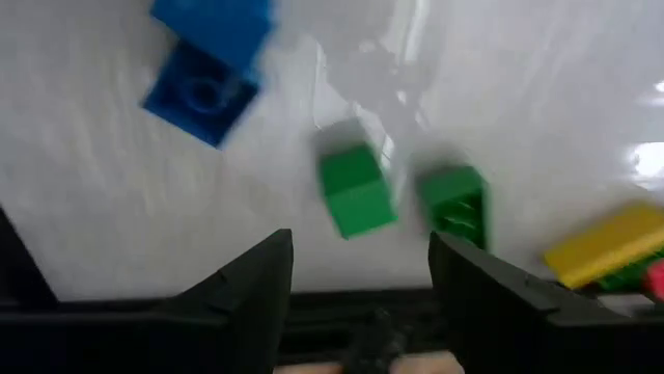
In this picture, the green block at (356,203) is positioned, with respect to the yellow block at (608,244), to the left.
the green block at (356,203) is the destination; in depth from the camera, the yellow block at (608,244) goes closer
